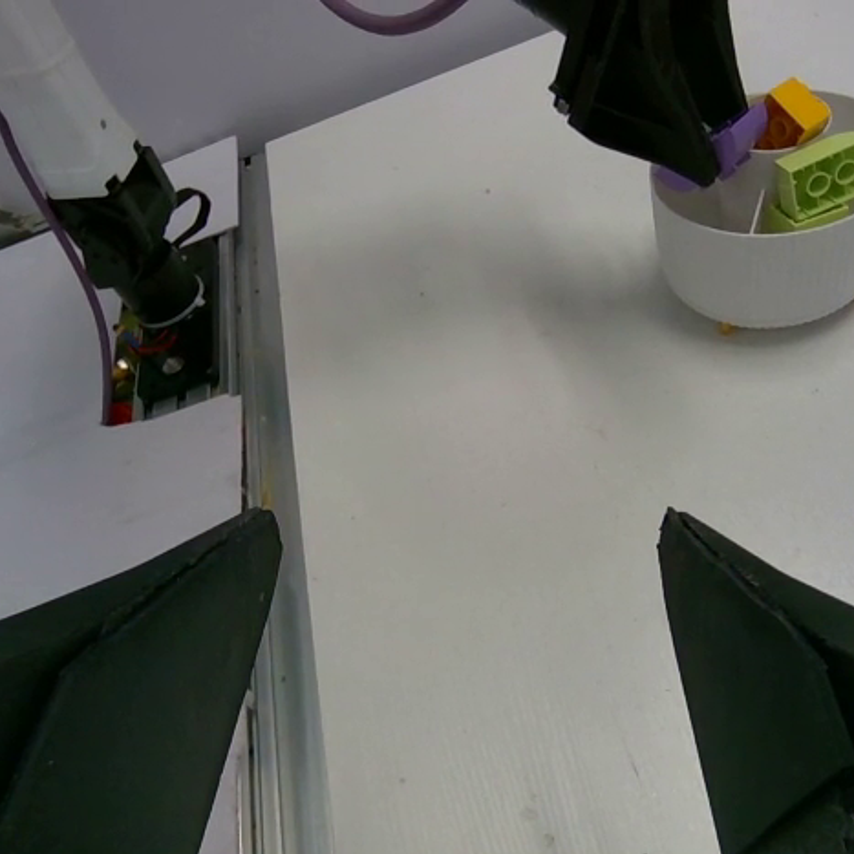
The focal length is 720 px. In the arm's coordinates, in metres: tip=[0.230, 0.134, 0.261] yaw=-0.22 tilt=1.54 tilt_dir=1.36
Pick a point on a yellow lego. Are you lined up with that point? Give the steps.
Yellow lego: at (800, 114)
Going straight down, the gripper lands at: (596, 794)
Error right in the image ≈ 0.149 m
Error up in the image ≈ 0.305 m
Image right, in the arm's axes = (cos(yaw), sin(yaw)) = (cos(-0.22), sin(-0.22)) = (0.976, -0.218)
Image up, in the arm's axes = (-sin(yaw), cos(yaw)) = (0.218, 0.976)
Move = error right × image right + error up × image up = 0.149 × (0.976, -0.218) + 0.305 × (0.218, 0.976) = (0.212, 0.265) m
Target = tip + move = (0.230, 0.134) + (0.212, 0.265) = (0.442, 0.399) m
Length of the move = √(0.212² + 0.265²) = 0.339 m
Lined up (within 0.02 m)? 0.339 ≥ 0.02, so no
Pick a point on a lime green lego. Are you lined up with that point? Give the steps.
Lime green lego: at (829, 172)
Going straight down, the gripper lands at: (596, 794)
Error right in the image ≈ 0.160 m
Error up in the image ≈ 0.276 m
Image right, in the arm's axes = (cos(yaw), sin(yaw)) = (cos(-0.22), sin(-0.22)) = (0.976, -0.218)
Image up, in the arm's axes = (-sin(yaw), cos(yaw)) = (0.218, 0.976)
Move = error right × image right + error up × image up = 0.160 × (0.976, -0.218) + 0.276 × (0.218, 0.976) = (0.216, 0.234) m
Target = tip + move = (0.230, 0.134) + (0.216, 0.234) = (0.446, 0.368) m
Length of the move = √(0.216² + 0.234²) = 0.318 m
Lined up (within 0.02 m)? 0.318 ≥ 0.02, so no
